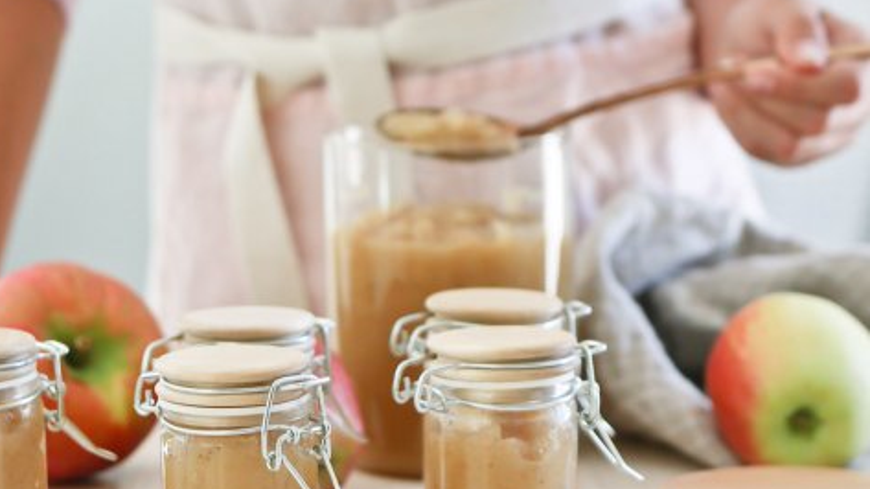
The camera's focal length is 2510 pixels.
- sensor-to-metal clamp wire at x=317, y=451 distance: 79 centimetres
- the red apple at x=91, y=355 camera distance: 96 centimetres
